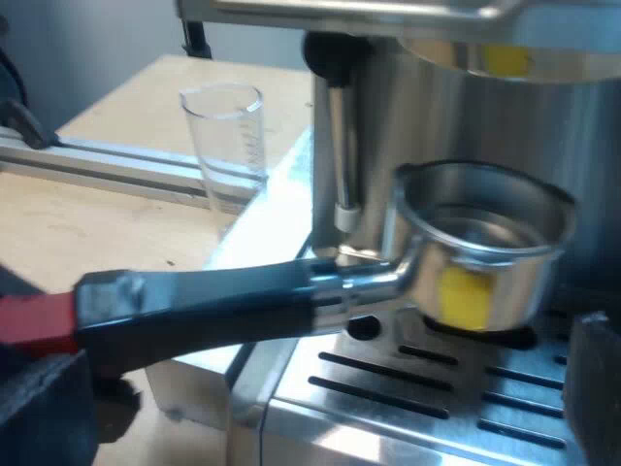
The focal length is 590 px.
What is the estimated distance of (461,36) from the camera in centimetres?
15.3

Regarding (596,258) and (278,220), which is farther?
(278,220)

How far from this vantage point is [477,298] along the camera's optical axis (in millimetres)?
184

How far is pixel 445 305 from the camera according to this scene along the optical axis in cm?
19.0

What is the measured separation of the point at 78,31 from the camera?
4.113 feet

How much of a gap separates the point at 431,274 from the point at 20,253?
37.7cm

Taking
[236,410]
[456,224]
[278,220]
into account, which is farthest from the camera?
[278,220]

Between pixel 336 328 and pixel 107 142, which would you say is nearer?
pixel 336 328

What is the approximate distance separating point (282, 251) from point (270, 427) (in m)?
0.126

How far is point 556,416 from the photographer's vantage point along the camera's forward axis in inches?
10.43

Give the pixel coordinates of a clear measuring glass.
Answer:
(225, 146)

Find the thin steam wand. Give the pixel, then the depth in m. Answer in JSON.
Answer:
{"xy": [338, 146], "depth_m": 0.307}

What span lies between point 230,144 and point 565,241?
25.4cm

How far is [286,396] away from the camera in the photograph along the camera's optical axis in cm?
27.5

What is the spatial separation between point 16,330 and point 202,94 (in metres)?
0.267

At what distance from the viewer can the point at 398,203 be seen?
0.636 ft

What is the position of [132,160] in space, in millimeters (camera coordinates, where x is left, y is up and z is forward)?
(159, 71, 506)

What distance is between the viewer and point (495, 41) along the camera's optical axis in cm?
15.1

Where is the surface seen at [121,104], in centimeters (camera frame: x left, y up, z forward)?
(21.7, 15.4, 65.5)
